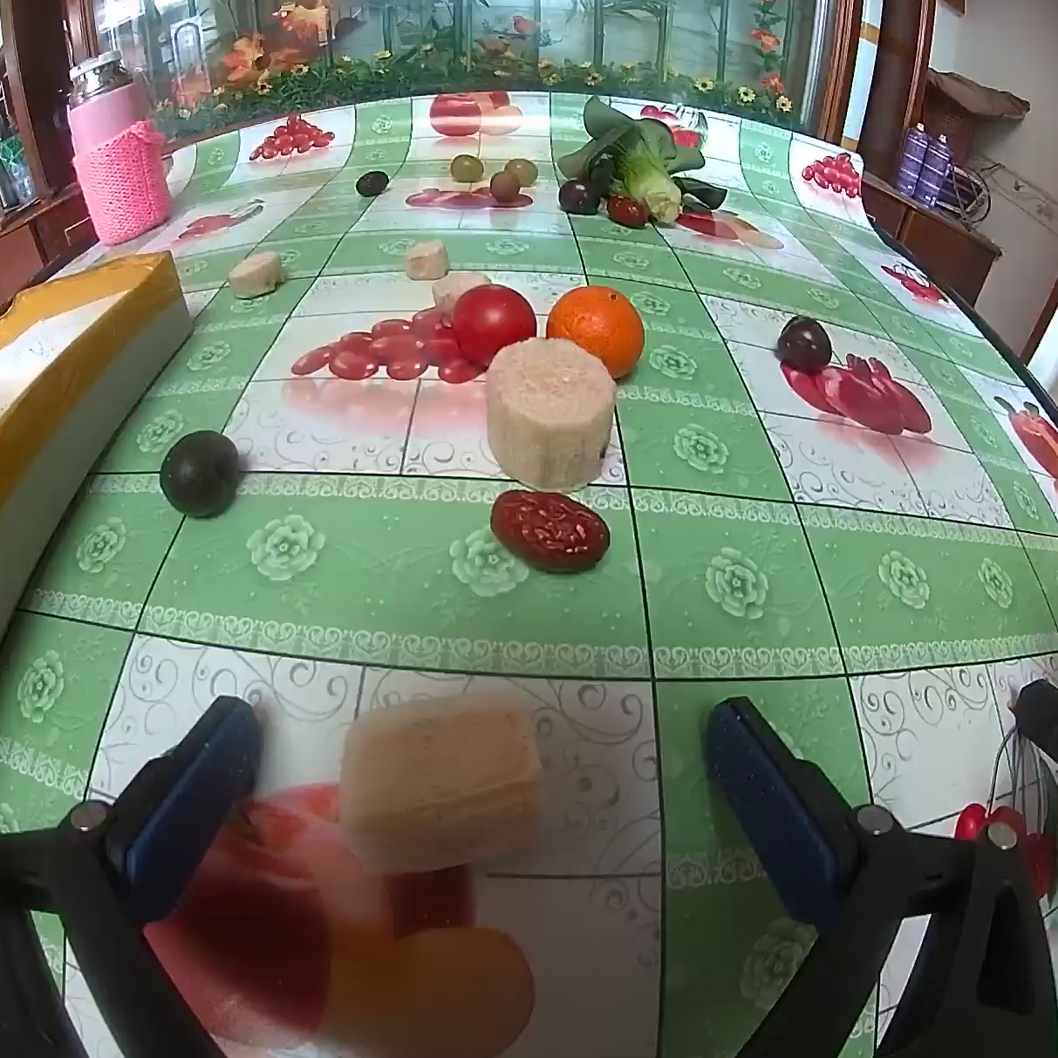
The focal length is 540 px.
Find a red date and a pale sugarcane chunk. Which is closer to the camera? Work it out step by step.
Red date: pixel (549, 531), depth ≈ 12.8 cm
Pale sugarcane chunk: pixel (442, 788), depth ≈ 7.6 cm
Comparison: 7.6 < 12.8
Answer: pale sugarcane chunk
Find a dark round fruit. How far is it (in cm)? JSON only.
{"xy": [200, 474], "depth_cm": 13.7}
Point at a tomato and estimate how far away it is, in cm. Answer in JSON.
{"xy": [494, 324], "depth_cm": 17.0}
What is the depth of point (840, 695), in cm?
11.2
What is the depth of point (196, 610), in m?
0.13
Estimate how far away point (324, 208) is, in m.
0.32
